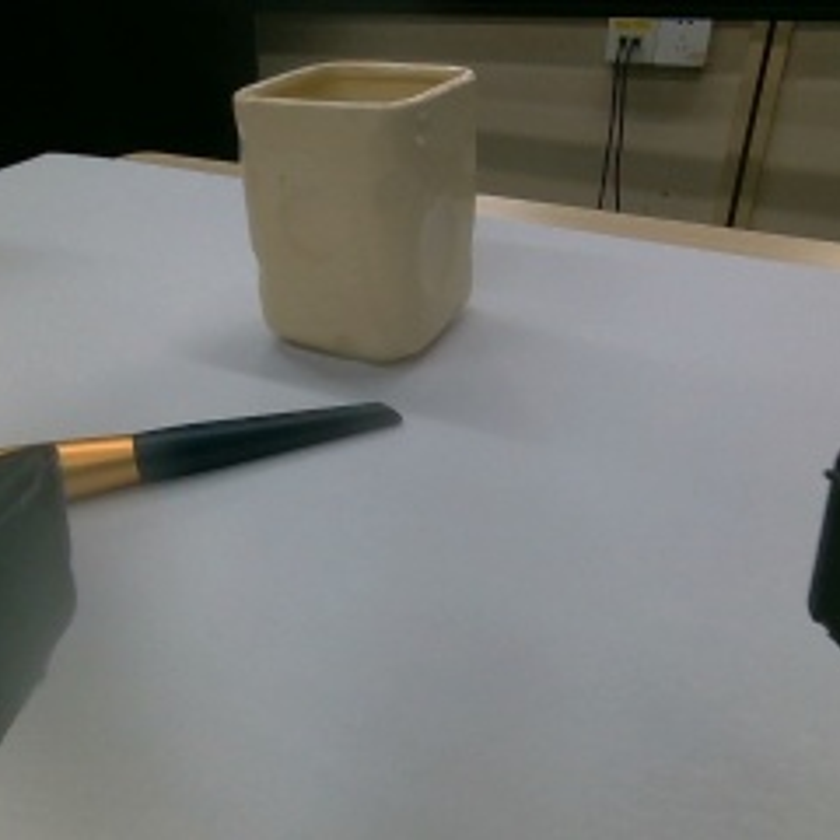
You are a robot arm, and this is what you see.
How much is the width of the cup at pixel (351, 127)? Reply in plain English. To fit around the cup at pixel (351, 127), the fingers should spread 0.096 m.
What depth would a depth sensor at the camera report for the cup at pixel (351, 127)? Reply in plain English. In this image, the depth of the cup at pixel (351, 127) is roughly 0.272 m.
